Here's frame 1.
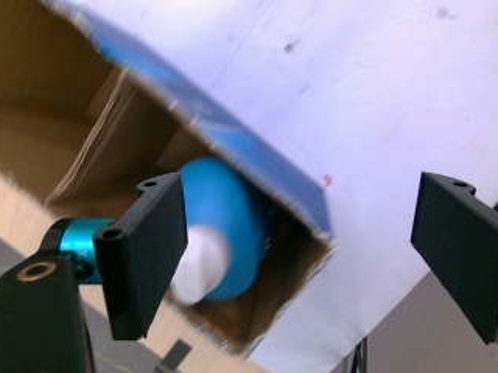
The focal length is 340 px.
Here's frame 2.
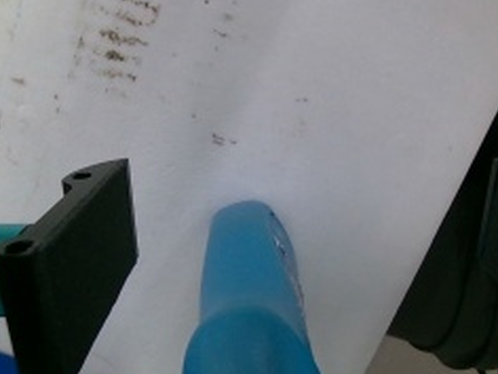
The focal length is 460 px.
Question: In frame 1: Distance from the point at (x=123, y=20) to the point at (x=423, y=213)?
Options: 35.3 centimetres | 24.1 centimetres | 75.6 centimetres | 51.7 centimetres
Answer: 35.3 centimetres

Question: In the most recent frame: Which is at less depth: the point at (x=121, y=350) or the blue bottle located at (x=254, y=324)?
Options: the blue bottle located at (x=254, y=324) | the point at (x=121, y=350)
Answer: the blue bottle located at (x=254, y=324)

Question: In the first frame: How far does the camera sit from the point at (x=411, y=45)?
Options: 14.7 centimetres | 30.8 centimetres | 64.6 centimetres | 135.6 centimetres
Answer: 30.8 centimetres

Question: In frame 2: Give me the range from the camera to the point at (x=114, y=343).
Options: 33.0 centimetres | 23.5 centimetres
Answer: 33.0 centimetres

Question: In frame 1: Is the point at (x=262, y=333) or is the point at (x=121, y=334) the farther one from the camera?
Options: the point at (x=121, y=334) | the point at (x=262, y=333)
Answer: the point at (x=262, y=333)

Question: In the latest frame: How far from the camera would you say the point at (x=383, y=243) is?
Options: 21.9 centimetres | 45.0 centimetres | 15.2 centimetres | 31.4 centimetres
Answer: 31.4 centimetres

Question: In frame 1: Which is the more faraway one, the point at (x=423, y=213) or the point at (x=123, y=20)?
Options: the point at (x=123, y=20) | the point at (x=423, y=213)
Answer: the point at (x=123, y=20)

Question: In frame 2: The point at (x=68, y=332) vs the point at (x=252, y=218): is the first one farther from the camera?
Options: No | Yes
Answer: No

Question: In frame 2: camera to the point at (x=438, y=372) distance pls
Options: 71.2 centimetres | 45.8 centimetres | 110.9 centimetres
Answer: 110.9 centimetres

